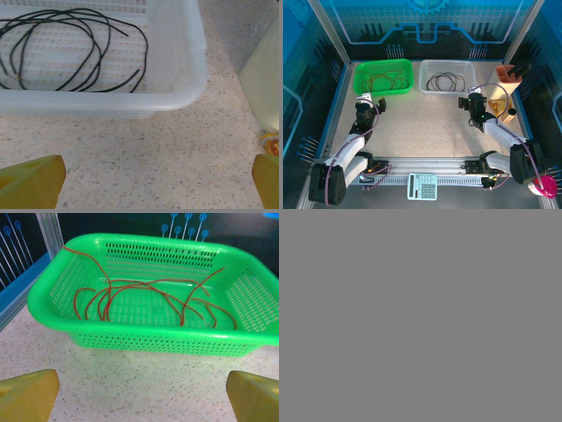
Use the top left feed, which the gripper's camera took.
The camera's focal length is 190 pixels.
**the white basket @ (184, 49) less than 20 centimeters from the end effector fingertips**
Yes

